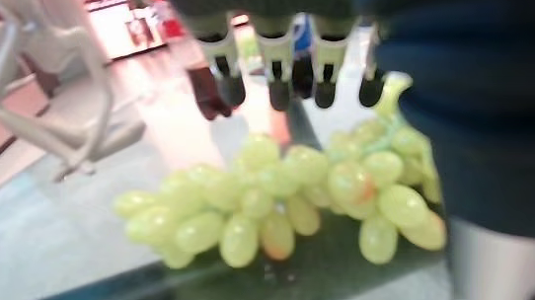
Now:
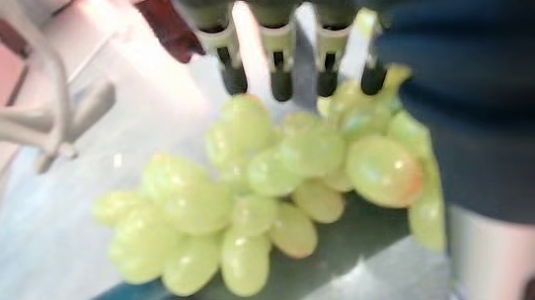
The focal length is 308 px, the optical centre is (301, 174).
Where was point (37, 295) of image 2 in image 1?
[15, 282]
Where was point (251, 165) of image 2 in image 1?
[257, 178]
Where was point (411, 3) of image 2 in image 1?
on the gripper
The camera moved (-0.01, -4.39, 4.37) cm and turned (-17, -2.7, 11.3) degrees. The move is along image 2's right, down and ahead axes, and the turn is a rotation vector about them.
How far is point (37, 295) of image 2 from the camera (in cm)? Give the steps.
In image 1: (15, 282)
Lens distortion: small
With the camera's turn undone = (15, 282) rotated by (17, 2.7, -11.3) degrees = (76, 231)
Disparity in y = 231 - 295 = -64 px
Pixels from centre = 231 - 174 = 57 px
Depth = (focal length * move down - pixels from centre * move ahead) / disparity = (308 * (-4.39) - 57 * 4.37) / (-64) = (-1352.12 - 249.09) / (-64) = -1601.21 / (-64) = 25.0 cm
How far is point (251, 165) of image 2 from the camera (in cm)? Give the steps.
In image 1: (257, 178)
Lens distortion: small
With the camera's turn undone = (257, 178) rotated by (17, 2.7, -11.3) degrees = (263, 93)
Disparity in y = 93 - 165 = -72 px
Pixels from centre = 93 - 174 = -81 px
Depth = (focal length * move down - pixels from centre * move ahead) / disparity = (308 * (-4.39) - (-81) * 4.37) / (-72) = (-1352.12 - (-353.97)) / (-72) = -998.15 / (-72) = 13.9 cm
